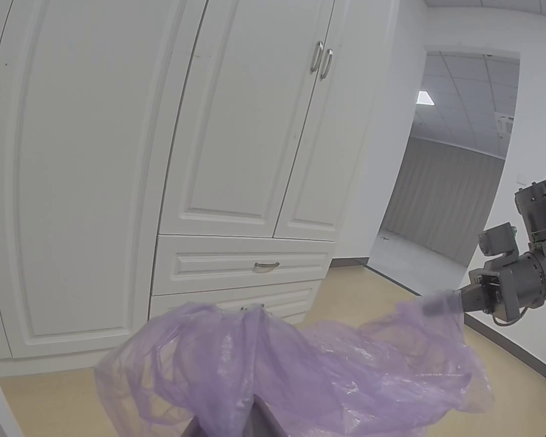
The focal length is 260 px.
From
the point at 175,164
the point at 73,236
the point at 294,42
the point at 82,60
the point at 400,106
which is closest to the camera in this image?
the point at 82,60

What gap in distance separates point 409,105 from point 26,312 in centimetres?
309.6

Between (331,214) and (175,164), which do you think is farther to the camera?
(331,214)

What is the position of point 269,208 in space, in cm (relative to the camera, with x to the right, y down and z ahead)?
(-1.2, -3.1, 82.7)

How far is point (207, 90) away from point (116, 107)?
0.22 meters

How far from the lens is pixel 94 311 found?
53.6 centimetres

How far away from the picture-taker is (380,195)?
250.8 cm

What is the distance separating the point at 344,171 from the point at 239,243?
1.724 ft

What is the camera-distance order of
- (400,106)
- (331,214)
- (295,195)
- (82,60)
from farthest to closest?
(400,106)
(331,214)
(295,195)
(82,60)

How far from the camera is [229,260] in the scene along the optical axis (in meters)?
0.78

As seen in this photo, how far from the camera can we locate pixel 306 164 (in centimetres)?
87.6

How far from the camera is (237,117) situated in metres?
0.66

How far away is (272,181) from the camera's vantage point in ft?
2.62

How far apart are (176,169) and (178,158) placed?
2.7 centimetres

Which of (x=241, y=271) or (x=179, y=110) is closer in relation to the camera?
(x=179, y=110)

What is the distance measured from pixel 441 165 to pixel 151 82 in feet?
22.81

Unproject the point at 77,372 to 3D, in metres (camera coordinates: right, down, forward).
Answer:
(-0.569, 0.440, 0.527)

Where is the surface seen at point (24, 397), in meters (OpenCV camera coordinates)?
(-0.643, 0.447, 0.366)

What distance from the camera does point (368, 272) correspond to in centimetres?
250.3

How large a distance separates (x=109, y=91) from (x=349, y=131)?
0.81 m

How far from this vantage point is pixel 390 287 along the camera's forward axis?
2.21 meters

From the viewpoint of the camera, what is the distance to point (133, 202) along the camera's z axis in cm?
54.3
